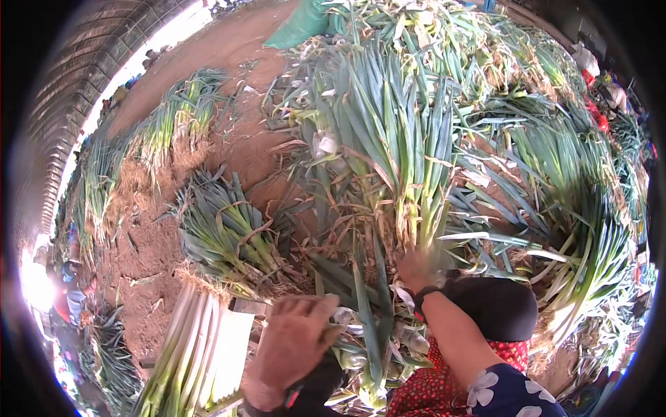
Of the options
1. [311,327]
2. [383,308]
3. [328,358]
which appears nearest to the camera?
[311,327]

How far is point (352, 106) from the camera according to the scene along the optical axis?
847mm

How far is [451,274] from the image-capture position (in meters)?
0.67

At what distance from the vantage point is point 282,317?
24.5 cm

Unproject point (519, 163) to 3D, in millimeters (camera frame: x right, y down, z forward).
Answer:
(945, -270, 789)

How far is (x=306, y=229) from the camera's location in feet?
2.78

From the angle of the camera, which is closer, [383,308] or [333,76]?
[383,308]

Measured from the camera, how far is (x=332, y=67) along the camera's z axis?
3.045ft

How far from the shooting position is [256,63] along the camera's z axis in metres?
1.56

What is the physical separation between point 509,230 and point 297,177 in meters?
0.98

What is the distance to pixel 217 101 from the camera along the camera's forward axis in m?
1.34

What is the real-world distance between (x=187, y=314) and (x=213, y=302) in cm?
11.5

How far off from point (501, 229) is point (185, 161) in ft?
5.84

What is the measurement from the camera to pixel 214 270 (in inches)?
27.80

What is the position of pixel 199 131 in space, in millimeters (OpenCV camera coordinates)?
(-952, -573, 1142)

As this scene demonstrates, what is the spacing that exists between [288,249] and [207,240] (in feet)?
1.09

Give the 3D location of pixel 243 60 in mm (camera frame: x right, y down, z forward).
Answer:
(-1059, -1705, 1711)

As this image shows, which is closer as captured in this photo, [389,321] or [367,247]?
[389,321]

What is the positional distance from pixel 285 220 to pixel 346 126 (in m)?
0.48

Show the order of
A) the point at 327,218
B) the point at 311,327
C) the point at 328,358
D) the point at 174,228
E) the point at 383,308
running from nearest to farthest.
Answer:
the point at 311,327 → the point at 328,358 → the point at 383,308 → the point at 327,218 → the point at 174,228

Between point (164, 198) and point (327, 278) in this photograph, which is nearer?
point (327, 278)

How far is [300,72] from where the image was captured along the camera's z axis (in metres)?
1.29

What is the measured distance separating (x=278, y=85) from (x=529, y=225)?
5.751 ft
